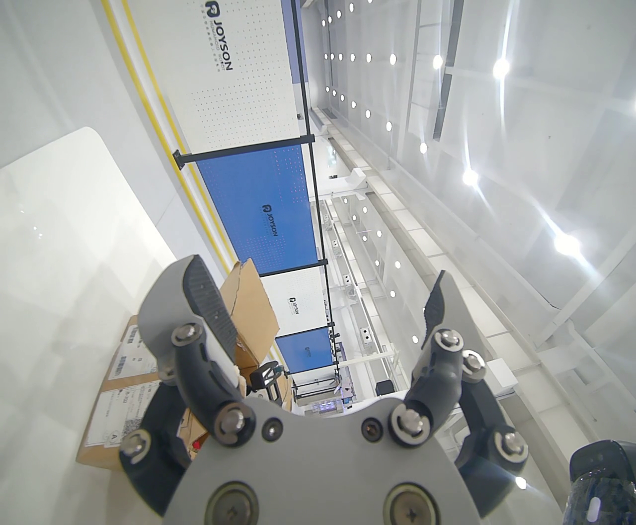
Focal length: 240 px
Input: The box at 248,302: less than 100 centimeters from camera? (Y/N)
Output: Y
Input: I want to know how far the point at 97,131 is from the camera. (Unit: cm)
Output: The point at 97,131 sits about 115.5 centimeters away.
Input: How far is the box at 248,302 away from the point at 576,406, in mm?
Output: About 9269 millimeters apart.
